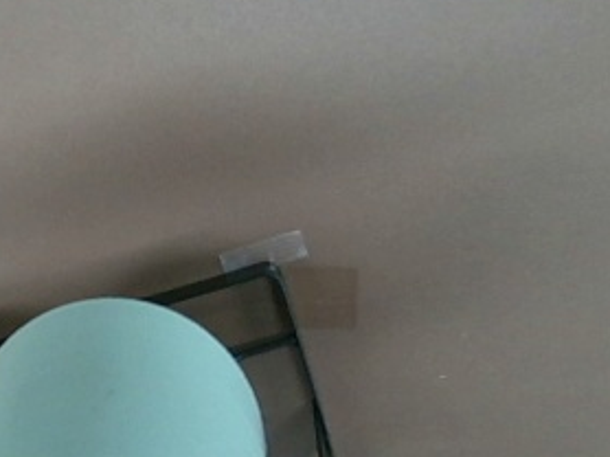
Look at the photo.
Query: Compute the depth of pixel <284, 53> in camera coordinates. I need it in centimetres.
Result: 29.3
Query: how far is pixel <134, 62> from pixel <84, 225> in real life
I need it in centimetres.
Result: 6.0
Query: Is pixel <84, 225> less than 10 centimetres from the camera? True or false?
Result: false
